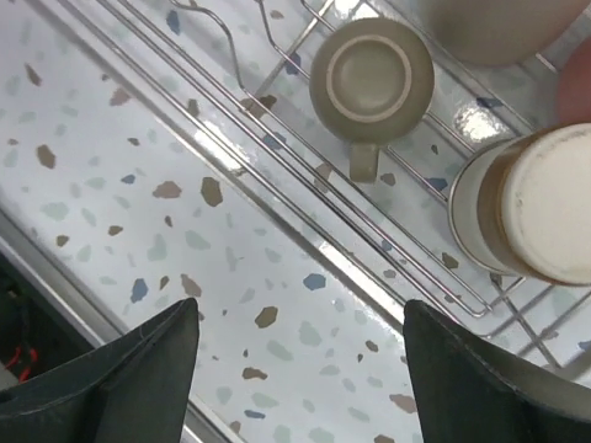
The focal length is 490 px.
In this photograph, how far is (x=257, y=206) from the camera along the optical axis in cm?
33.9

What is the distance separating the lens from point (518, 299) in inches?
12.11

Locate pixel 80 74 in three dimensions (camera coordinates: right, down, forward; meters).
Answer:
(-0.155, -0.105, 0.356)

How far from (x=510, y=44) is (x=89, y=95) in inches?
11.02

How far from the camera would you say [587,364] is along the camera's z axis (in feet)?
0.994

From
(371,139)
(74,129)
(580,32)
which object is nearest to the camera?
(371,139)

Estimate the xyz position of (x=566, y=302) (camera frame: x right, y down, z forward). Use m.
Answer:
(0.173, 0.051, 0.301)

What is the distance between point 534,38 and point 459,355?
0.202 metres

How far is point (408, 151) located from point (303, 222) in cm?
8.3

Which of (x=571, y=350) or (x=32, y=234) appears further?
(x=32, y=234)

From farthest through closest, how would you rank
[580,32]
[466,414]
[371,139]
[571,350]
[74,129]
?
[74,129], [571,350], [580,32], [371,139], [466,414]

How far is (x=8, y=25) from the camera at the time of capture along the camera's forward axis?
0.364 metres

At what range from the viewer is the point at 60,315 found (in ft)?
1.268

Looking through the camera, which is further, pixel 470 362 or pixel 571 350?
pixel 571 350

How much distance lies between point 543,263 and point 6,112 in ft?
1.252

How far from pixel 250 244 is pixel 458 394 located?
0.850ft

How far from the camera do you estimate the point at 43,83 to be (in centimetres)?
36.4

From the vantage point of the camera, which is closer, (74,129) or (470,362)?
(470,362)

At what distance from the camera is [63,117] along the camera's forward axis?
364 millimetres

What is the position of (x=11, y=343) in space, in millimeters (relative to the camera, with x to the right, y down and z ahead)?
(-221, 95, 372)

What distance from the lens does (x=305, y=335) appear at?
34.4 centimetres

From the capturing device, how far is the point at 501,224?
0.657 ft

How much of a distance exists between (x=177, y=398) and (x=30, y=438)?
0.068 meters
